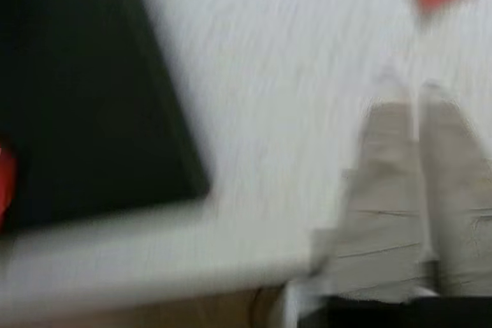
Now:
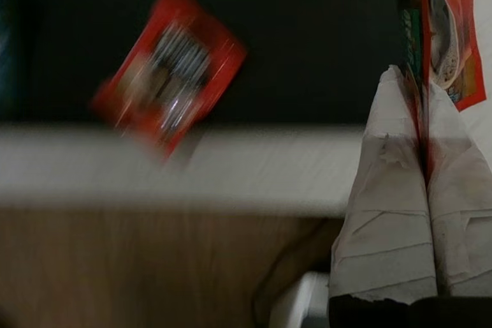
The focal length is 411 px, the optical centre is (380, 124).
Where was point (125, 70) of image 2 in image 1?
out of view
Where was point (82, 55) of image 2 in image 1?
out of view
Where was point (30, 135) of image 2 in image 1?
out of view
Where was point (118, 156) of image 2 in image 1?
out of view
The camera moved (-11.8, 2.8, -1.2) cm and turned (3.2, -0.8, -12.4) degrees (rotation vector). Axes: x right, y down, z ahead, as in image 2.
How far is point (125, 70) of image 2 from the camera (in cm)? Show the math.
In image 1: out of view, so can't triangulate
Depth ~ 24.5 cm
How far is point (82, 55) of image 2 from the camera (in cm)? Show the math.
In image 1: out of view, so can't triangulate
Depth ~ 25.9 cm
